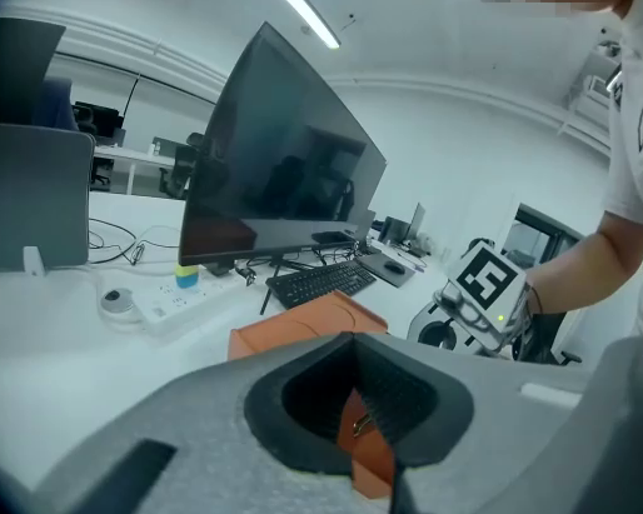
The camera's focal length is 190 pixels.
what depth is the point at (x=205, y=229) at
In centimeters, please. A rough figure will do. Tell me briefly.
Somewhere near 28 centimeters.
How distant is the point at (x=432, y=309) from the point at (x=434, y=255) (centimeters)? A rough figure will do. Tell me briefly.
Best guess: 221 centimeters.
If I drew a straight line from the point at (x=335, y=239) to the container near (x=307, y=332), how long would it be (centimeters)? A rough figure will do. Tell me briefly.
Looks like 42 centimeters.
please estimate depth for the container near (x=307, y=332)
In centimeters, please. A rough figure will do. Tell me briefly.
Approximately 29 centimeters.
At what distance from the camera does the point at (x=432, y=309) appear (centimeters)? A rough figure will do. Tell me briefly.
22 centimeters.
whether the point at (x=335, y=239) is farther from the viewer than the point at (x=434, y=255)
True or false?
False.
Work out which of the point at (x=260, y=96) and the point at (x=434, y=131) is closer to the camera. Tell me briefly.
Should be the point at (x=260, y=96).
